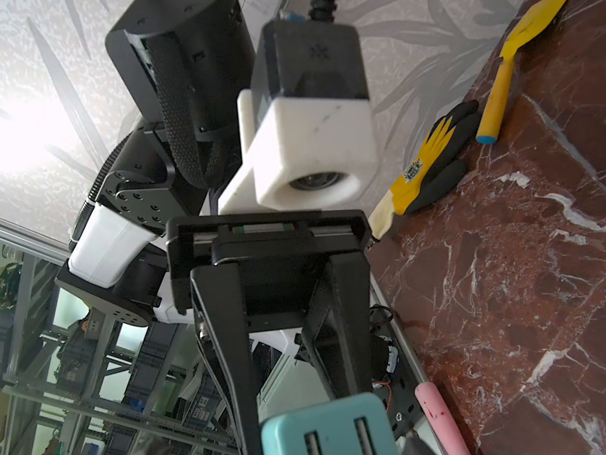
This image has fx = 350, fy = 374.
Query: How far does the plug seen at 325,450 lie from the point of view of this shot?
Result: Maybe 107 mm.
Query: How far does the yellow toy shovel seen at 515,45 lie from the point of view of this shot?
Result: Maybe 508 mm.
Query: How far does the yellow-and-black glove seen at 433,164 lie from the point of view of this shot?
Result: Maybe 568 mm.
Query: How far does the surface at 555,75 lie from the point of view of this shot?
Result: Maybe 456 mm.
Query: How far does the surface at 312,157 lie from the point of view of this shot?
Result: Maybe 97 mm.
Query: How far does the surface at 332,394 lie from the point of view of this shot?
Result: Maybe 164 mm.
